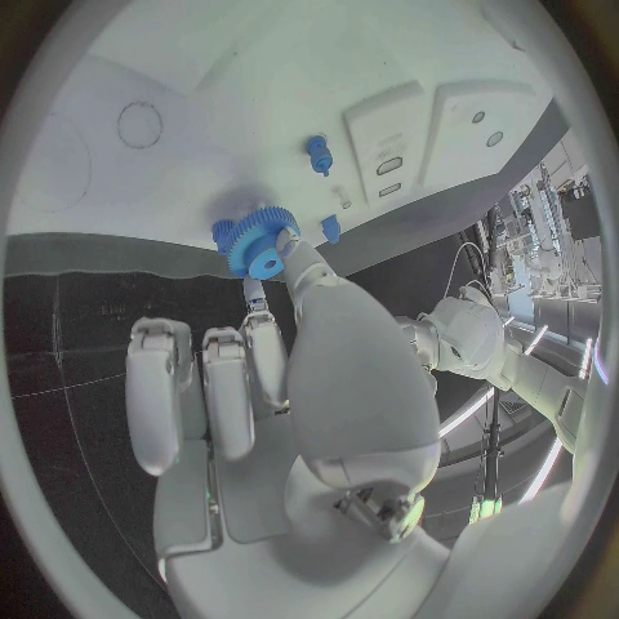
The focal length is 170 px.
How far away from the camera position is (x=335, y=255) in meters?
0.36

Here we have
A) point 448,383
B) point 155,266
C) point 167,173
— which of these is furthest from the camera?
point 448,383

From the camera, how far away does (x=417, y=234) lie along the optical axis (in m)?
0.36

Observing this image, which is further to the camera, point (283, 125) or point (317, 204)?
point (317, 204)

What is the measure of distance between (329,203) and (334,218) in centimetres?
2.6

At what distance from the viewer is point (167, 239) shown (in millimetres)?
126

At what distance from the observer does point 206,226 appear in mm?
137

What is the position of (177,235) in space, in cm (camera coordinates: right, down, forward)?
(-11.3, -5.4, 12.8)

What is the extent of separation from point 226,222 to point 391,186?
0.16 meters

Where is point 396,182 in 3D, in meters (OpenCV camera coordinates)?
(0.091, -0.100, 0.140)

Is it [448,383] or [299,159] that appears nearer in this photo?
[299,159]

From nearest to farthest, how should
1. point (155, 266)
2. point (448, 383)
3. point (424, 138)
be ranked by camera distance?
point (424, 138) → point (155, 266) → point (448, 383)

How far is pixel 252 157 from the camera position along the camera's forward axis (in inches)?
3.61

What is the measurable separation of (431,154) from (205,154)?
0.17 m

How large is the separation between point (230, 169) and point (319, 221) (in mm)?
126

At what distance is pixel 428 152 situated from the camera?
0.343 ft

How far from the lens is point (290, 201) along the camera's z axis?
0.15 meters

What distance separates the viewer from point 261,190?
0.401ft

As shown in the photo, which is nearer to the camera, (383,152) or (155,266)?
(383,152)

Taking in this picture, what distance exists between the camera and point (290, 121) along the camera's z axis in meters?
0.08

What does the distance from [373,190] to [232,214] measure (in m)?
0.13

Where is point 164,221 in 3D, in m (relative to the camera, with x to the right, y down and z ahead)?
(-0.109, -0.056, 0.105)

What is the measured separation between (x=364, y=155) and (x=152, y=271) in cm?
23.7
